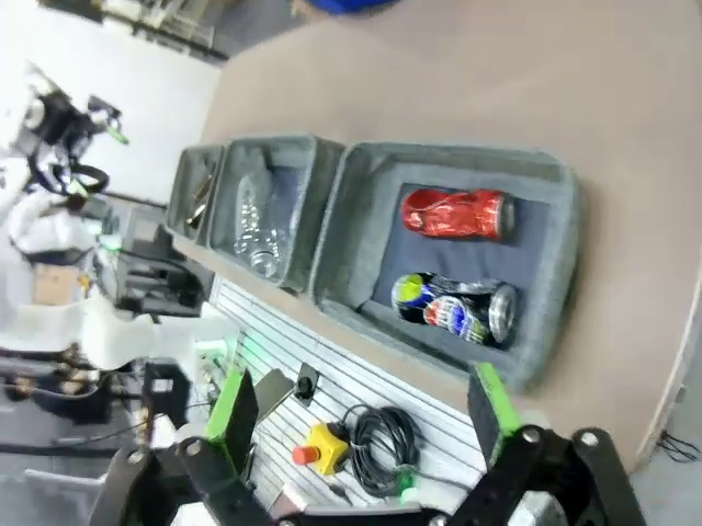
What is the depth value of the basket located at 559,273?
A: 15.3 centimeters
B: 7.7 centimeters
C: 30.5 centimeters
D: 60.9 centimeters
C

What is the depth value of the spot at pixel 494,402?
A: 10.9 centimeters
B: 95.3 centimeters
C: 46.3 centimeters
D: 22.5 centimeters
A

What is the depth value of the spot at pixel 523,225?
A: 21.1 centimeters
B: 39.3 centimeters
B

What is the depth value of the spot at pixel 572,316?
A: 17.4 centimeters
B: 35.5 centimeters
B

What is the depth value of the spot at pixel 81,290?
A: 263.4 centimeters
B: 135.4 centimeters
A

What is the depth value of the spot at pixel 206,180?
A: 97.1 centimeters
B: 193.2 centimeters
A

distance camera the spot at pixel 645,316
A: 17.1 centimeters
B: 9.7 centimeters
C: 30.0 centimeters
C

